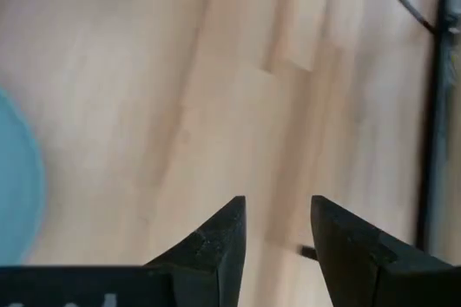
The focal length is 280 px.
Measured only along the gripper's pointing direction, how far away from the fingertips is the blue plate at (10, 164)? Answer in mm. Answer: 69 millimeters
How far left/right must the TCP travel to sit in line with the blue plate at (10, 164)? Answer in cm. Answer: left: 16.8 centimeters
